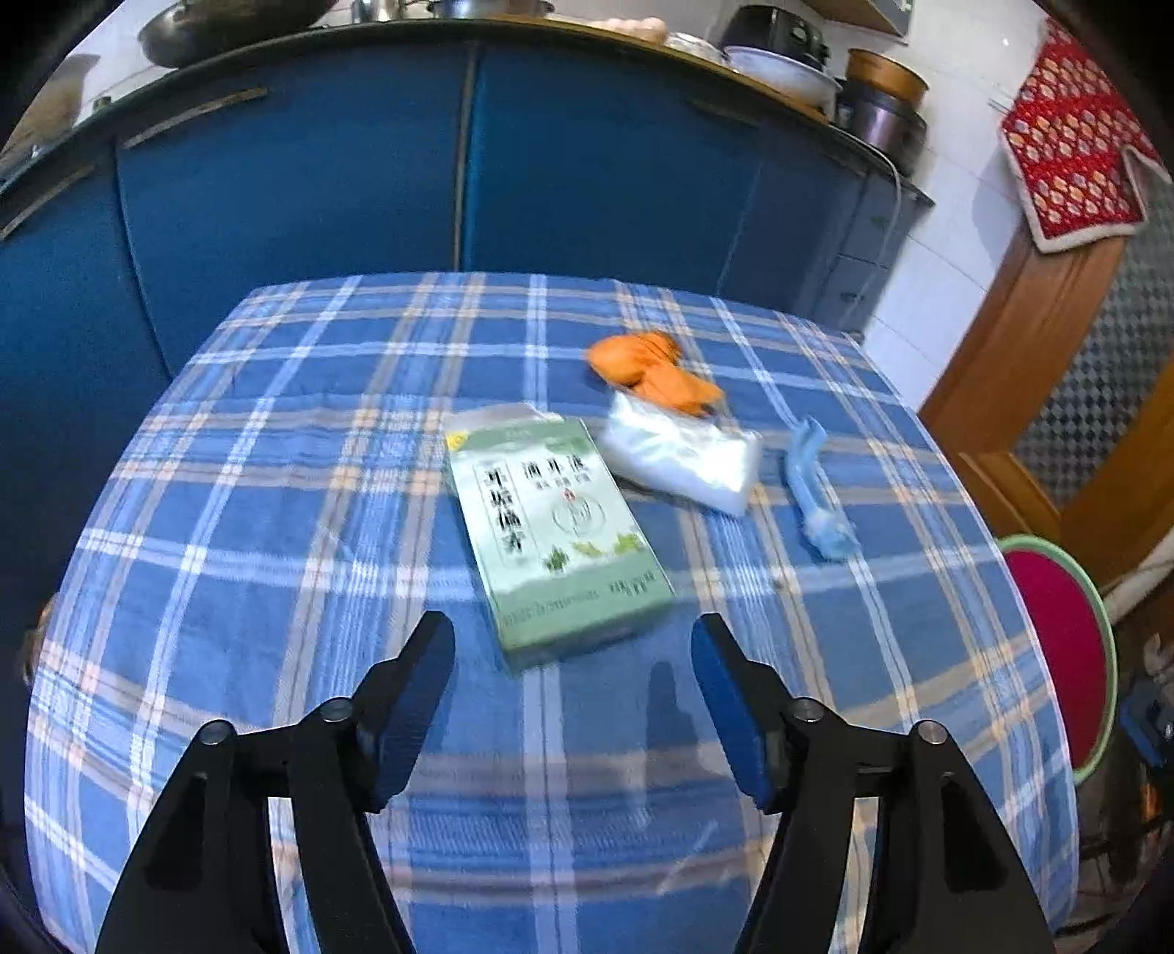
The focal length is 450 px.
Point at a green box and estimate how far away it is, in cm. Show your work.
Position in the image: (558, 544)
Edge pixels: (470, 543), (622, 494)
Span in pixels = √((622 - 470)² + (543 - 494)²) = 160 px
Real span ≈ 5.4 cm
Depth = focal length × real span / span in pixels = 450 × 5.4 / 160 = 15.2 cm
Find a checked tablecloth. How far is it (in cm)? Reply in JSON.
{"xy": [294, 514], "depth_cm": 16.4}
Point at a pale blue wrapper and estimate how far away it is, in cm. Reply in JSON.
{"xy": [811, 489], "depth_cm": 20.2}
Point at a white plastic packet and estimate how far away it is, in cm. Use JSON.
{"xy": [683, 456], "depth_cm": 18.1}
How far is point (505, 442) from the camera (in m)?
0.165
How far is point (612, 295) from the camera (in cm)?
32.4
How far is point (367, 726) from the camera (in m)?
0.069
